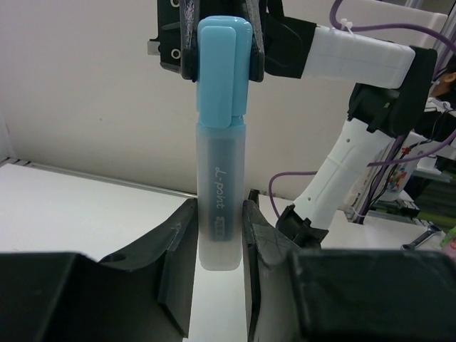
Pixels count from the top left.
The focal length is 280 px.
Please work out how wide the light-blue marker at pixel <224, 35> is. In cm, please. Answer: It's about 2.2 cm across.
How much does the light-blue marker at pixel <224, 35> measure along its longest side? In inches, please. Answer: About 4.7 in.
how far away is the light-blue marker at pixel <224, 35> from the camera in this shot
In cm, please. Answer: Its depth is about 10.6 cm.
